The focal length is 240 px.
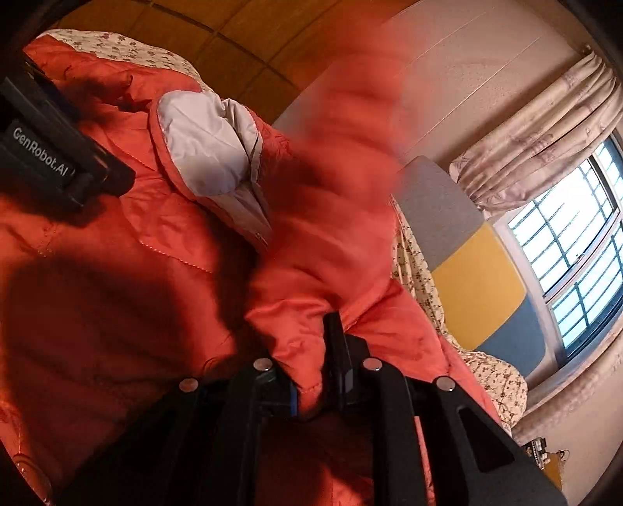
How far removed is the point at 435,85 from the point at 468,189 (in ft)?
2.163

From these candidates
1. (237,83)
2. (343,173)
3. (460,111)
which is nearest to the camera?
(343,173)

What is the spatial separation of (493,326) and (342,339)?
96.5 centimetres

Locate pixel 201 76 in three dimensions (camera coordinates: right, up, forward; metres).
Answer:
(-0.530, 0.906, 0.828)

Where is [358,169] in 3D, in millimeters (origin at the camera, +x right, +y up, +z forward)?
(19, 36, 88)

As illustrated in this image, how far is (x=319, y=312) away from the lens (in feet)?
0.323

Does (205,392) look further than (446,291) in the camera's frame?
No

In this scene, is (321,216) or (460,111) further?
(460,111)

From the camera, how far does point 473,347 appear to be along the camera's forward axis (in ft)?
2.370

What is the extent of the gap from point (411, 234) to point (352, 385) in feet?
2.709

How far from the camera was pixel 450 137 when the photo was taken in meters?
0.958

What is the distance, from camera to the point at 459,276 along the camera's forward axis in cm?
75.6

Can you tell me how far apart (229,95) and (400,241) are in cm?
116.9

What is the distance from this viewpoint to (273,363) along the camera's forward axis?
0.079 m

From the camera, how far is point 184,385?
6.3 cm

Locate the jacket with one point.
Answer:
(117, 273)

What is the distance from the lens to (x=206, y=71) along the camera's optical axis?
0.818m

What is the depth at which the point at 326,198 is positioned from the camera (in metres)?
0.092

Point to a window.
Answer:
(572,253)
